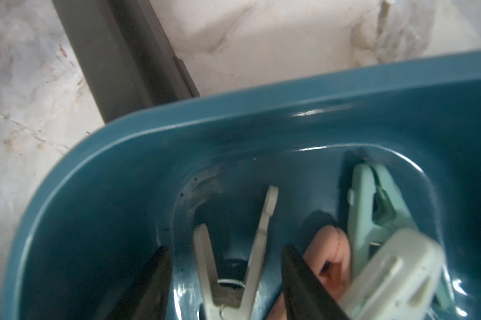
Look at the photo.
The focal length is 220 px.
Input: Which way is the white clothespin at (253, 267) from the gripper, left or right?
Output: right
